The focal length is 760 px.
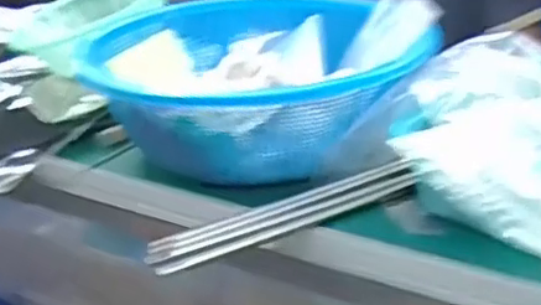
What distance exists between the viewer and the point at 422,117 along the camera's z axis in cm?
49.6

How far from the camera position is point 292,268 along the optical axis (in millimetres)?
741

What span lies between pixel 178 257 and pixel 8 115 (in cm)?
30.3

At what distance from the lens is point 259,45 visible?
0.727m

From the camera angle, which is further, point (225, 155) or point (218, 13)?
point (218, 13)

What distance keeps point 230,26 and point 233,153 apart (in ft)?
0.678

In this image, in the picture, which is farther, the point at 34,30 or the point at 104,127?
the point at 34,30

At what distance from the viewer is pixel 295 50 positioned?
0.709 meters

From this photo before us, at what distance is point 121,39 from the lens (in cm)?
65.7

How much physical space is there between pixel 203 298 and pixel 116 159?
19.2 centimetres

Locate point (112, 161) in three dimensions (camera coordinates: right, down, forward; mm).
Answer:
(-130, 8, 623)

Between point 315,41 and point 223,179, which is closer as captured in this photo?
point 223,179

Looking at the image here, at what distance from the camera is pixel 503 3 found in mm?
1477

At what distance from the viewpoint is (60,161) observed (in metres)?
0.625

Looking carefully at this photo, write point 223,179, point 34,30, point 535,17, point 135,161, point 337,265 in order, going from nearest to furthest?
point 337,265, point 223,179, point 135,161, point 34,30, point 535,17

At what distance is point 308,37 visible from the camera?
2.316 ft

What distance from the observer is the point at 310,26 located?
70.6 centimetres

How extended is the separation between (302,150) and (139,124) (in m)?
0.123

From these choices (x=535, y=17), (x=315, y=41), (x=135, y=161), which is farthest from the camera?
(x=535, y=17)

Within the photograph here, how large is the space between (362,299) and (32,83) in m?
0.384

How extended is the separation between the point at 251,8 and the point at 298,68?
0.237 feet

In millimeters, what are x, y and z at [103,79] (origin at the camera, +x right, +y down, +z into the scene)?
(-125, -54, 570)

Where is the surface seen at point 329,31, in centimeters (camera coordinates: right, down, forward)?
(5.5, -11.2, 70.6)
